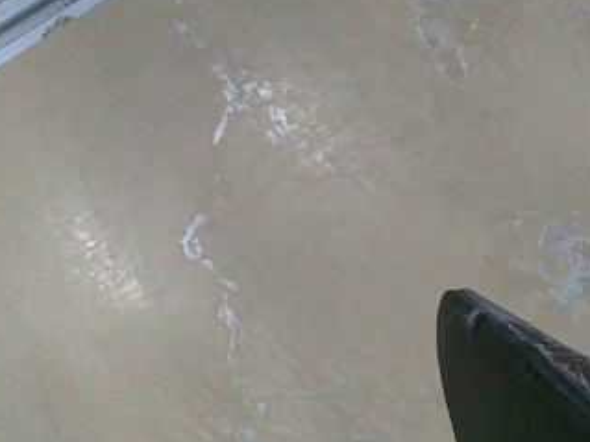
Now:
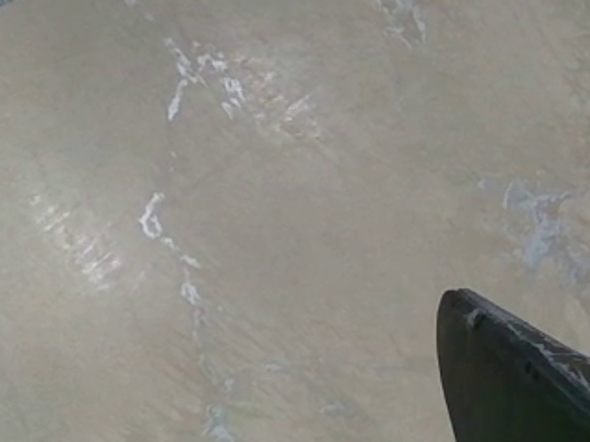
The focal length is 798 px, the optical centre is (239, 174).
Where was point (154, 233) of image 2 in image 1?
[194, 255]
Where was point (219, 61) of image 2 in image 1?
[265, 90]
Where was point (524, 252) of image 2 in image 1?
[558, 292]
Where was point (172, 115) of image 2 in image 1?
[218, 140]
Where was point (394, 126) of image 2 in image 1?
[434, 161]
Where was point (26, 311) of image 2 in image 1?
[66, 325]
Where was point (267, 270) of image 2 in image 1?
[303, 297]
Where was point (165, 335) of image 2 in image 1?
[200, 356]
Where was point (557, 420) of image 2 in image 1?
on the gripper
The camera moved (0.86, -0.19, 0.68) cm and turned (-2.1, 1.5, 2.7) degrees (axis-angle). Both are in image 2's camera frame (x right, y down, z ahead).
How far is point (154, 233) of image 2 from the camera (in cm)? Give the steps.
In image 1: (194, 255)
Lens distortion: small
With the camera's turn undone = (194, 255) rotated by (2.1, -1.5, -2.7) degrees = (176, 228)
Disparity in x = 176 - 154 = 22 px
Pixels from centre = 176 - 239 = -63 px
Depth = (focal length × move right - pixels from centre × move ahead) / disparity = (798 × 0.86 - (-63) × 0.68) / 22 = (686.28 - (-42.84)) / 22 = 729.12 / 22 = 33.1 cm
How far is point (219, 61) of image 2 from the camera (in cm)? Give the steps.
In image 1: (265, 90)
Lens distortion: small
With the camera's turn undone = (265, 90) rotated by (2.1, -1.5, -2.7) degrees = (239, 60)
Disparity in x = 239 - 219 = 20 px
Pixels from centre = 239 - 239 = 0 px
Depth = (focal length × move right - pixels from centre × move ahead) / disparity = (798 × 0.86 - 0 × 0.68) / 20 = (686.28 - 0) / 20 = 686.28 / 20 = 34.3 cm
